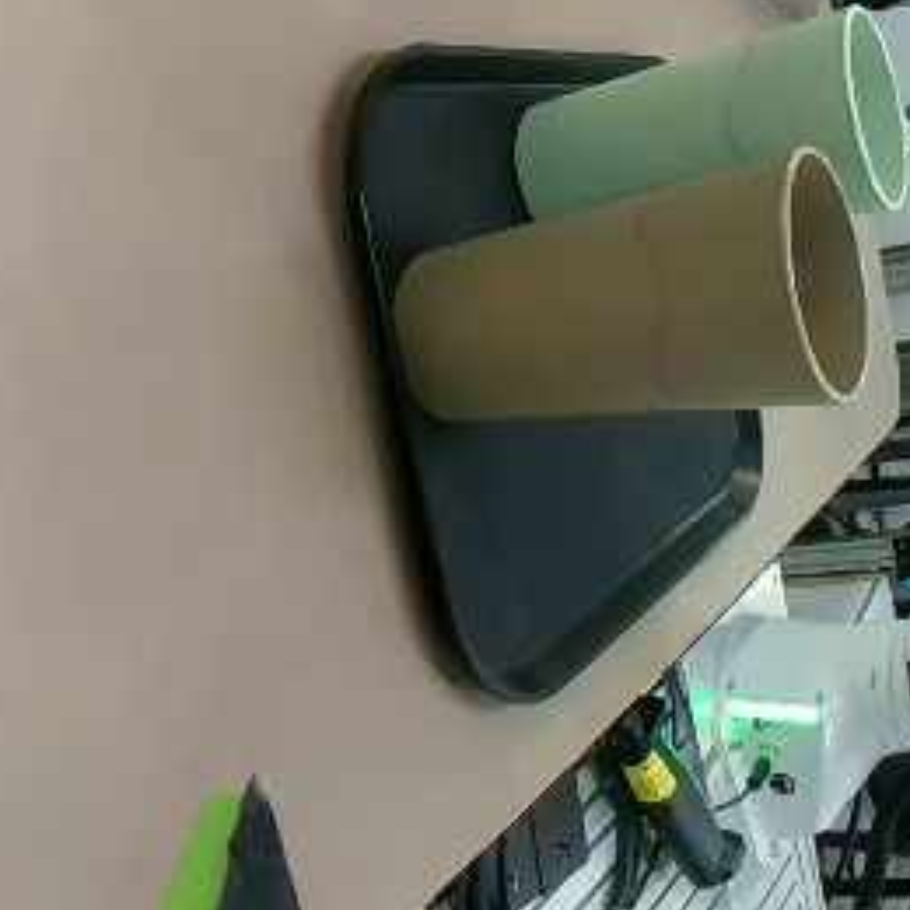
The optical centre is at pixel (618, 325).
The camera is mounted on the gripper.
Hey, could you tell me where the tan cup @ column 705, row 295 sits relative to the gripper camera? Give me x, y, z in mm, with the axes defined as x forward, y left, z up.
(395, -25, 9)
